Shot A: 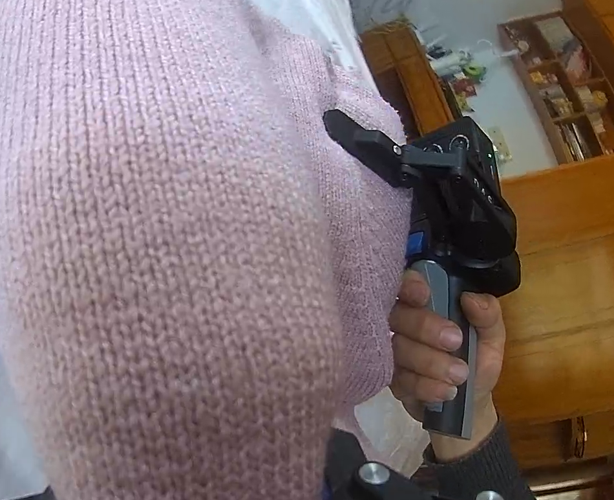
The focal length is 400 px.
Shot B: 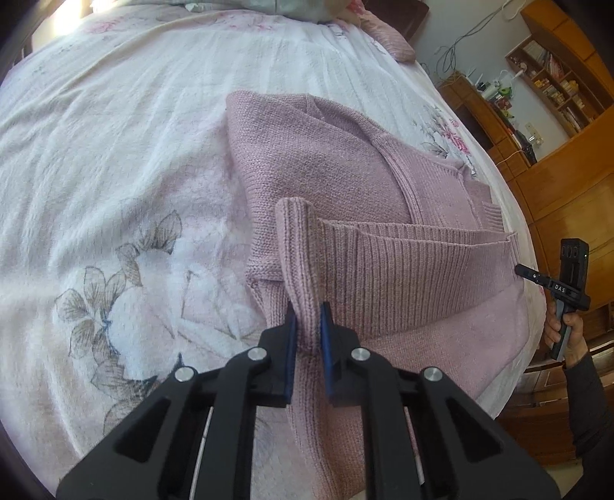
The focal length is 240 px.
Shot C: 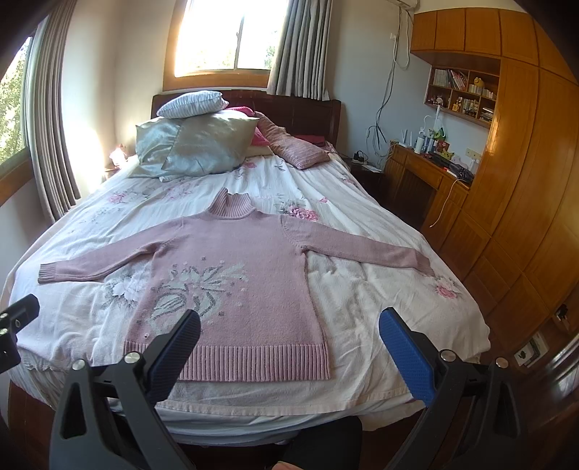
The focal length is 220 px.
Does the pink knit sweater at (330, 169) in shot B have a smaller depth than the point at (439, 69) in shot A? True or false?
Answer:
true
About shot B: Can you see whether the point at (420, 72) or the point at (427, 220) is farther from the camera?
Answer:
the point at (420, 72)
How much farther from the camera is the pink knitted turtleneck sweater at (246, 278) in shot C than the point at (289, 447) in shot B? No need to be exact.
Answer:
0.4 meters
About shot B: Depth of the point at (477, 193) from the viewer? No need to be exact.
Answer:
0.3 meters
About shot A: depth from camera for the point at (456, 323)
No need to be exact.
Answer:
0.2 meters
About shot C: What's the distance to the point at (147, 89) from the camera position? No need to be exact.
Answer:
1.4 meters
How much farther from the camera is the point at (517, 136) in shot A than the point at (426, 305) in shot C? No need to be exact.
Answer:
1.8 meters
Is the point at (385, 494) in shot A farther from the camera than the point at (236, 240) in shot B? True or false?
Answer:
false
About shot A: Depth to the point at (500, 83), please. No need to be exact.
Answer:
2.4 meters
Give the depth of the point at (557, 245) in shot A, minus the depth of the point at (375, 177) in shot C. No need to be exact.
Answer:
-0.4 meters
